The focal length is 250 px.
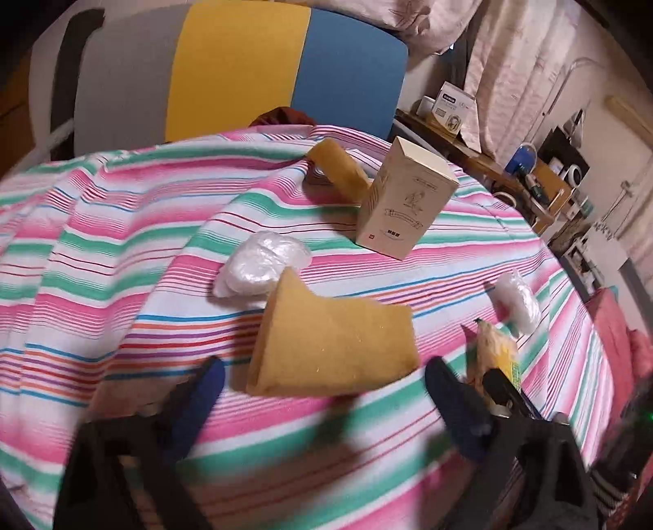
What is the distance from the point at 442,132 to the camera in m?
0.839

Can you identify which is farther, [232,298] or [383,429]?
[232,298]

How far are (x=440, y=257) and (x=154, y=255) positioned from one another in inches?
10.78

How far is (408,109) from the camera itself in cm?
97.3

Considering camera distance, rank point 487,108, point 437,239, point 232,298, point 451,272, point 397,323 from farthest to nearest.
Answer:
point 487,108
point 437,239
point 451,272
point 232,298
point 397,323

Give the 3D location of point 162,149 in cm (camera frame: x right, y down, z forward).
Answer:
(-17.6, -14.7, 20.0)

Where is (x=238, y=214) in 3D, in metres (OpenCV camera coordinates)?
(-0.064, -0.052, 0.174)

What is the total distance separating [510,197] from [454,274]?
0.850 meters

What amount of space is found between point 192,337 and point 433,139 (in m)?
1.028

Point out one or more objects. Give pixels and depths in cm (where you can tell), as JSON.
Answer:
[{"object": "crumpled plastic bag", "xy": [261, 267], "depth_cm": 13.4}, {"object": "yellow sponge", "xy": [333, 345], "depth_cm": 10.3}, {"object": "beige carton", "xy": [403, 206], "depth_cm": 18.5}, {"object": "striped tablecloth", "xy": [102, 253]}]

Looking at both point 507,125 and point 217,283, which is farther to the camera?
point 507,125

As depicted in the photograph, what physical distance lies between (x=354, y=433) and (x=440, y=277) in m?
0.175

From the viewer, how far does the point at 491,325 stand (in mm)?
182

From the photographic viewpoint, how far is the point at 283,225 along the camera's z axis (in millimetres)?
210

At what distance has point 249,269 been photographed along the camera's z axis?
0.427 feet

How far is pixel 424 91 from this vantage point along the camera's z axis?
88.6 centimetres

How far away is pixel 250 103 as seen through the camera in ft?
1.830

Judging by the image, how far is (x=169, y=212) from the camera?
18.2cm
